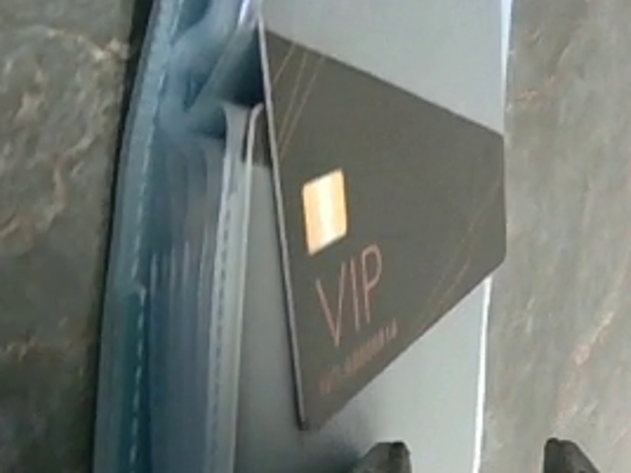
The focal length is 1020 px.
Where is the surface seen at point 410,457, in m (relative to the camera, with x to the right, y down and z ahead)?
(0.014, 0.032, 0.147)

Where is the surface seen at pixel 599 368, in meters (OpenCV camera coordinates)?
(0.108, 0.050, 0.377)

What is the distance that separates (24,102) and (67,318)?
2.3 centimetres

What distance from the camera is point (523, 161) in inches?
9.80

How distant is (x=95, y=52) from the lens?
0.111 m

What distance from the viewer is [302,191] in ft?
0.410

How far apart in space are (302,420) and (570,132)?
0.184m

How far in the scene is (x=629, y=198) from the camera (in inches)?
15.01

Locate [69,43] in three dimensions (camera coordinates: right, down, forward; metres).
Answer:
(-0.024, -0.019, 0.108)

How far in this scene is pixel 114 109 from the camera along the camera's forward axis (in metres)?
0.115

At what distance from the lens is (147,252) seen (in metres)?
0.117

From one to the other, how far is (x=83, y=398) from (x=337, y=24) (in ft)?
0.180

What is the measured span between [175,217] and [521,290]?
0.163 m

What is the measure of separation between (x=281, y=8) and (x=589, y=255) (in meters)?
0.234

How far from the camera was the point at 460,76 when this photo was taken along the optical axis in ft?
0.567

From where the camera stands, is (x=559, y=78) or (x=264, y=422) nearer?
(x=264, y=422)

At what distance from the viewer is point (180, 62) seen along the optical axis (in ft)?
0.377

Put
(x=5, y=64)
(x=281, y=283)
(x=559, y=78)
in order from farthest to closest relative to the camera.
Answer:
(x=559, y=78), (x=281, y=283), (x=5, y=64)

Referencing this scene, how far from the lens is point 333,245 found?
13.2 cm

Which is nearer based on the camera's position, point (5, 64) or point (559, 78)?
point (5, 64)

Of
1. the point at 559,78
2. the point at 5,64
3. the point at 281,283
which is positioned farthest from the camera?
the point at 559,78

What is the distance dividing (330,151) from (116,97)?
2.8 centimetres
